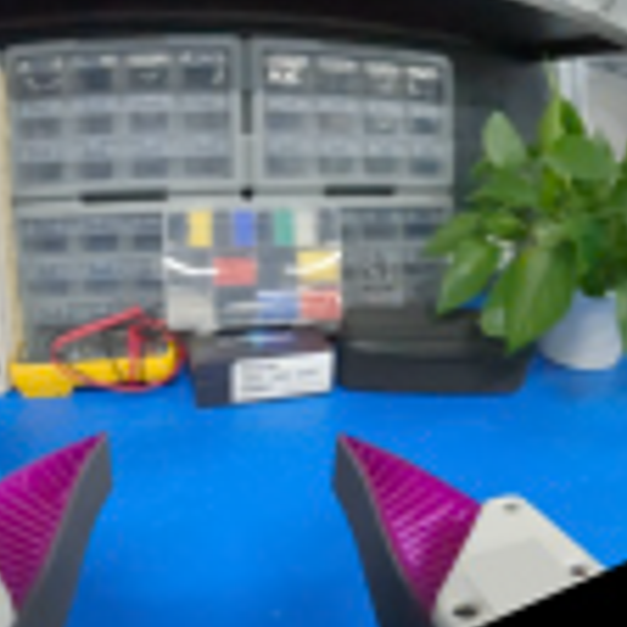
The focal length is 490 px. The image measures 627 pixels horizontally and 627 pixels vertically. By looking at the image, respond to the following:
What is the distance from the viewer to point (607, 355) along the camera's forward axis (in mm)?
545

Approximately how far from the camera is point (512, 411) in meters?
0.47

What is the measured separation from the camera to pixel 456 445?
42.2 cm

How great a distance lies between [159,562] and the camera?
27.2 centimetres

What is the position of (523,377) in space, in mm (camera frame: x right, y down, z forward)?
(231, 75, 496)

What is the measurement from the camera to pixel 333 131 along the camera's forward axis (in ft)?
1.86

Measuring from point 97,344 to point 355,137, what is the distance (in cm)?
39.2

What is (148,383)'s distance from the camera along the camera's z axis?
48.8cm

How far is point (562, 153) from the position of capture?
43.8 centimetres

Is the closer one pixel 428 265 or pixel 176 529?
pixel 176 529

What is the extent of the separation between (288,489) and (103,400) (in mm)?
227

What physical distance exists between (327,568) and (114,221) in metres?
0.43

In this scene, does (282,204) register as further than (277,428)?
Yes

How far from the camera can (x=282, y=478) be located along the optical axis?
37.3 cm

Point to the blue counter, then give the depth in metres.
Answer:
[215,590], 0.256 metres

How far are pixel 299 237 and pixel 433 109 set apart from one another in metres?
0.26

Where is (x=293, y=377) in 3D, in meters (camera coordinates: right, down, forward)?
(-0.018, 0.066, 0.498)

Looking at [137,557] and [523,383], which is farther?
[523,383]
